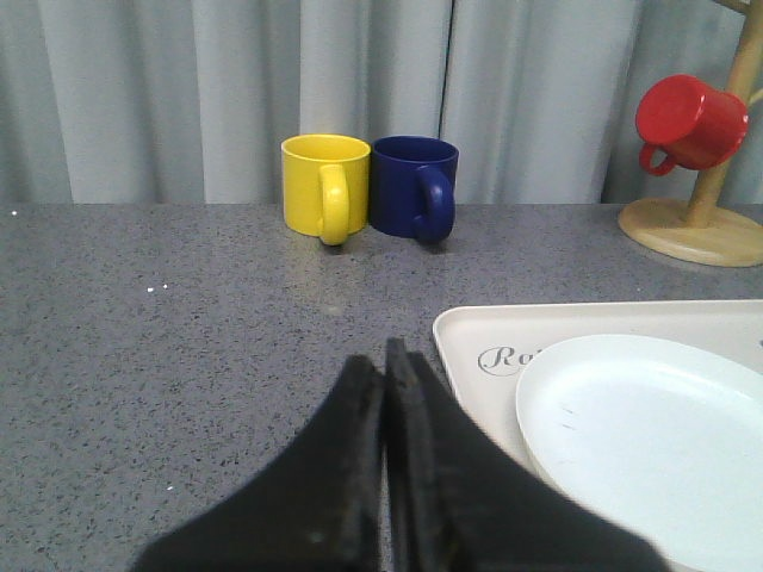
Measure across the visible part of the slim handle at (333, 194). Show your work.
True size ≈ 7.4 cm
Endpoints: (333, 165), (333, 244)
Size in the image = 244 - 165 = 79 px
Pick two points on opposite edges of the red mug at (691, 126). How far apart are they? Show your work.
True size ≈ 8.6 cm
Endpoints: (687, 75), (696, 169)
Size in the image = √((696 - 687)² + (169 - 75)²) = 94 px
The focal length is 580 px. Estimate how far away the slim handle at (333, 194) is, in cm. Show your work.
Distance = focal length · true size / size in the image = 580 · 7.4 / 79 = 54.3 cm
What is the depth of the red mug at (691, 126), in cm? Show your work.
Distance = focal length · true size / size in the image = 580 · 8.6 / 94 = 53.1 cm
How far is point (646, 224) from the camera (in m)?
0.618
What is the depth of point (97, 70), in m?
0.572
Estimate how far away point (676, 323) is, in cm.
46.4
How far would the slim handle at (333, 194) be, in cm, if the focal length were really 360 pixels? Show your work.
Distance = focal length · true size / size in the image = 360 · 7.4 / 79 = 33.7 cm
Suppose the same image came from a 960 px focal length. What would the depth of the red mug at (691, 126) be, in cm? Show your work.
Distance = focal length · true size / size in the image = 960 · 8.6 / 94 = 87.8 cm
